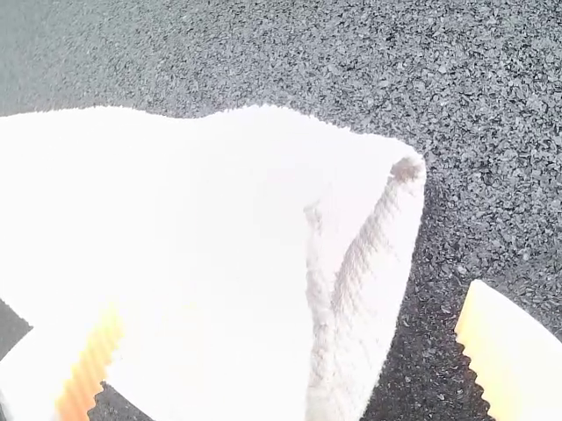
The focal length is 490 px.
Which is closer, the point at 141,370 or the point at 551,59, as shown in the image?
the point at 551,59

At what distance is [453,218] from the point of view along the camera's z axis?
0.12 m

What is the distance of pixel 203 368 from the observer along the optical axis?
143 millimetres

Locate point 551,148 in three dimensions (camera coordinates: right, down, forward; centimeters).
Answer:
(6.7, -1.8, 10.5)

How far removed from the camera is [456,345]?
0.11m

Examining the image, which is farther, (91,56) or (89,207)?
(91,56)

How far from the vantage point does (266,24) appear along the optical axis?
6.34 inches

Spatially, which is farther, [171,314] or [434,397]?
[171,314]

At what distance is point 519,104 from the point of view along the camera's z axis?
0.11 meters

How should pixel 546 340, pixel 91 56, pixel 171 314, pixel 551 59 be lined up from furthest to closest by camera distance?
1. pixel 91 56
2. pixel 171 314
3. pixel 551 59
4. pixel 546 340

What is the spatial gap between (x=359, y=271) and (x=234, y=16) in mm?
111

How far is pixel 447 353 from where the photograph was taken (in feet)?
0.36

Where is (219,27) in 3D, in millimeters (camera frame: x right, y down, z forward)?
(-26, -74, 174)

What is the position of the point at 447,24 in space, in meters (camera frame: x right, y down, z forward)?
(0.047, -0.058, 0.125)

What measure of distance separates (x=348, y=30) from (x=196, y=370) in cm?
11.8

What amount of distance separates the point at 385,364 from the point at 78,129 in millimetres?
171

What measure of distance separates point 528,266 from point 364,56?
3.06 inches

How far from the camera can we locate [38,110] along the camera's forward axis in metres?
0.25

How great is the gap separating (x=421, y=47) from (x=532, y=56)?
35mm

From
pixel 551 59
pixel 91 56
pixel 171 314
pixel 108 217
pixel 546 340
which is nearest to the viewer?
pixel 546 340

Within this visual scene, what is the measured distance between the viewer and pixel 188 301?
0.15m

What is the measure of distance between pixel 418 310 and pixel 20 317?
0.21 m

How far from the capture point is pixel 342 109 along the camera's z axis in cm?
13.9
